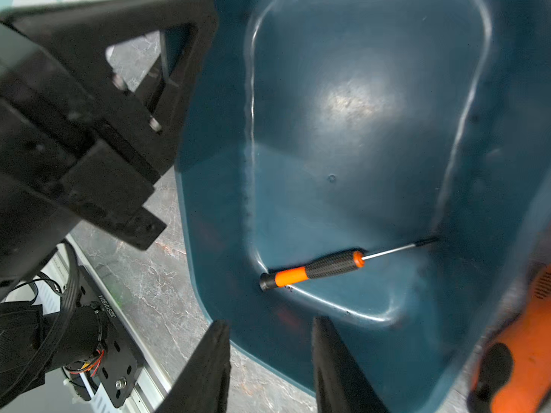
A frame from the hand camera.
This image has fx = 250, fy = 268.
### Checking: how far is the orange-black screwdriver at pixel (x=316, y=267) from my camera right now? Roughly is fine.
I'd estimate 20 cm.

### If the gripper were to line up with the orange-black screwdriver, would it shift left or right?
The orange-black screwdriver? right.

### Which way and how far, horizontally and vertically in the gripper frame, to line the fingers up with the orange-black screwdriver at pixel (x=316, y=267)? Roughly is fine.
It's 4 cm right and 5 cm down in the gripper's frame.

